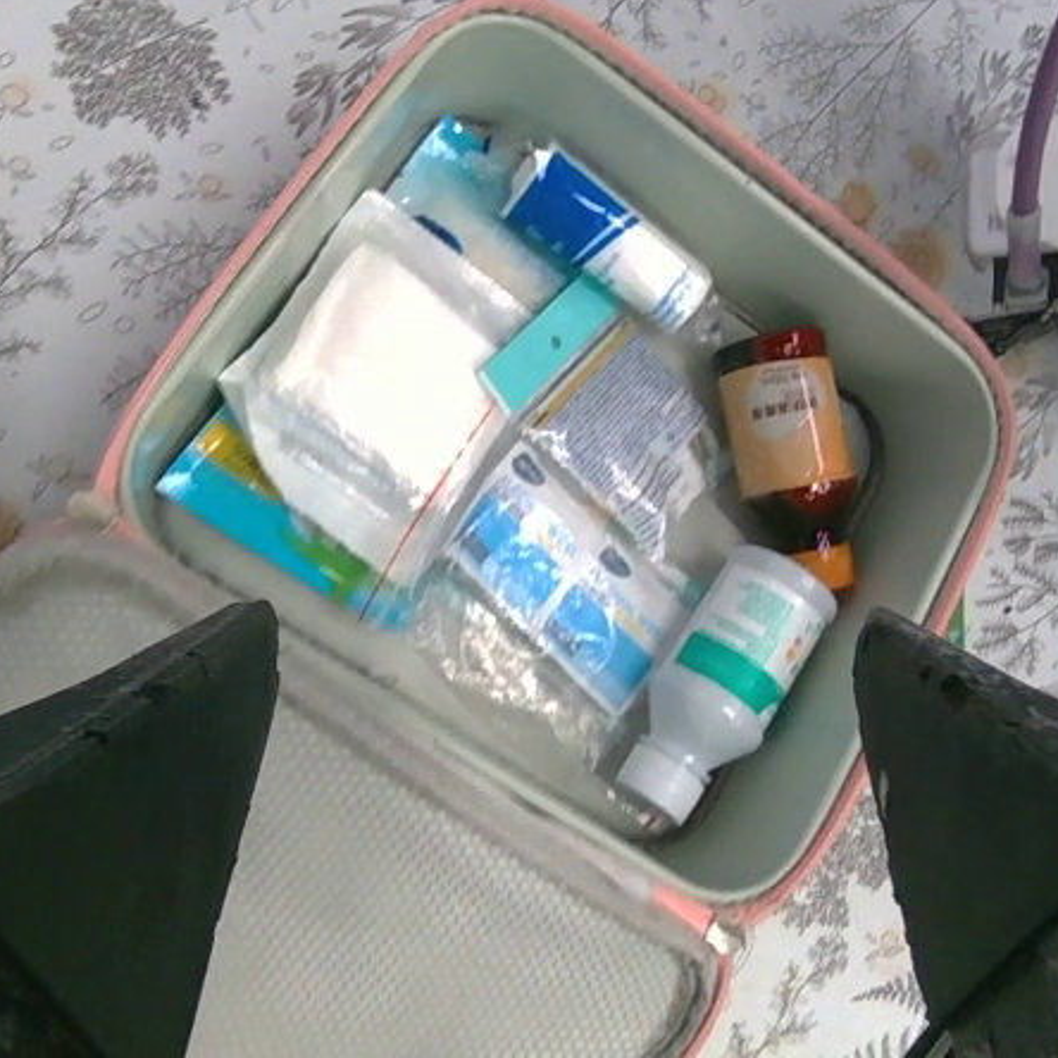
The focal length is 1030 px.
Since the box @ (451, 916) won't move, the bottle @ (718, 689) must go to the left in the image to meet it.
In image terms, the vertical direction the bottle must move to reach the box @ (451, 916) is down.
